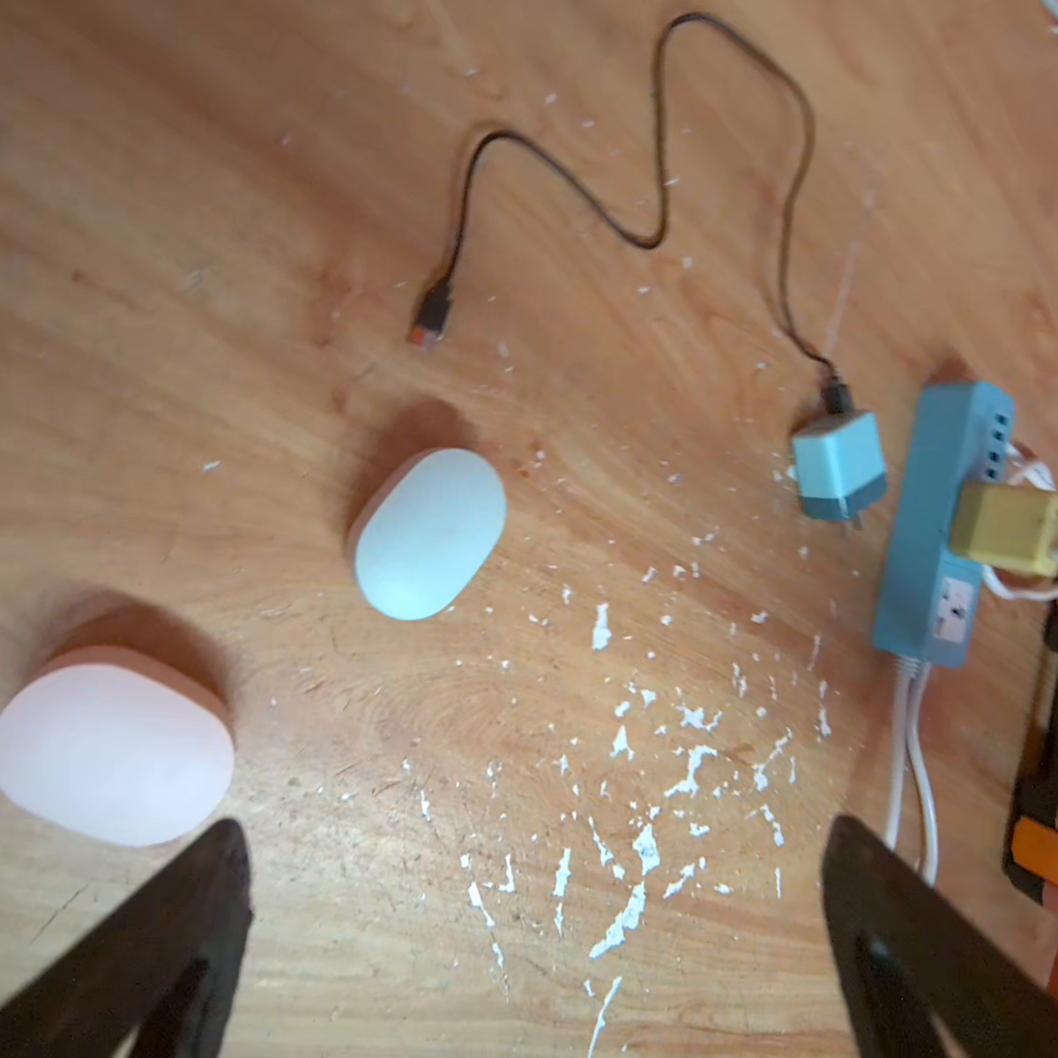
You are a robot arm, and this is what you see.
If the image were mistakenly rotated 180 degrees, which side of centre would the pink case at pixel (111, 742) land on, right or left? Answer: Right.
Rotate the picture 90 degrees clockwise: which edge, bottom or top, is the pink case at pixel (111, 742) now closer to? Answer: Top.
